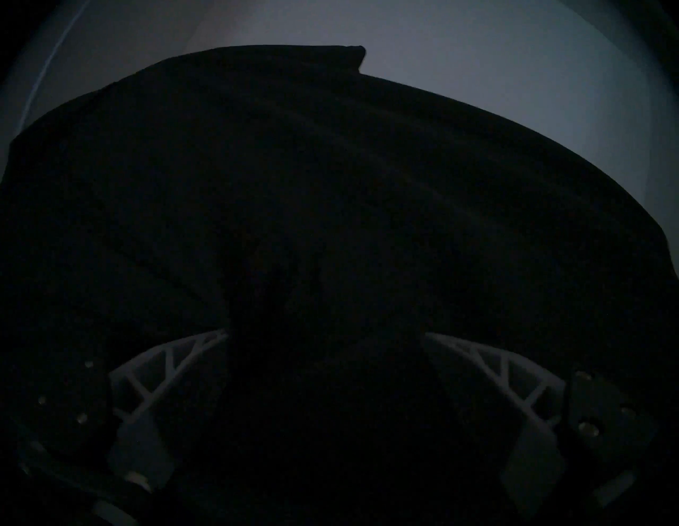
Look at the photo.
### What's the distance to the surface at (414, 62) from the camera position? Roughly is fine.
15 in

### Depth estimate for the surface at (564, 128), please. Roughly is fine.
14 in

### So how far away from us is the surface at (439, 60) in this picture? Roughly is fine.
14 in

### What's the depth of the surface at (535, 107) in this frame? Roughly is fine.
14 in

